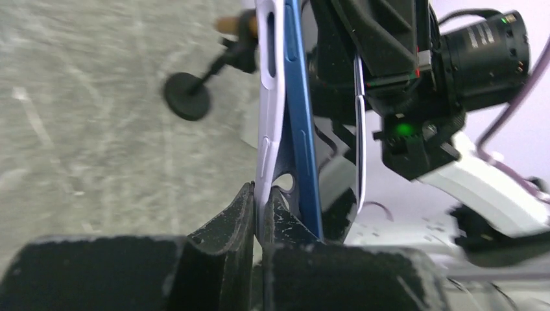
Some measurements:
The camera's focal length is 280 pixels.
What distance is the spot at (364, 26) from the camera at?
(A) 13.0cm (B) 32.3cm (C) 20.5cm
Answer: A
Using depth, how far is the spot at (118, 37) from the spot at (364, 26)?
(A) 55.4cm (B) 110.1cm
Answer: A
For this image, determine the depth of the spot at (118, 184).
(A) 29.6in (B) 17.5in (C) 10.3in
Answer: B
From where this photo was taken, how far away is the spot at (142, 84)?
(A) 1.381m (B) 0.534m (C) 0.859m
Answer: B
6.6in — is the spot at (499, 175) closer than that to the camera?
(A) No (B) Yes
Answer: A
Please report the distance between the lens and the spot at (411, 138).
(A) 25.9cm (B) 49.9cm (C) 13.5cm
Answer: A
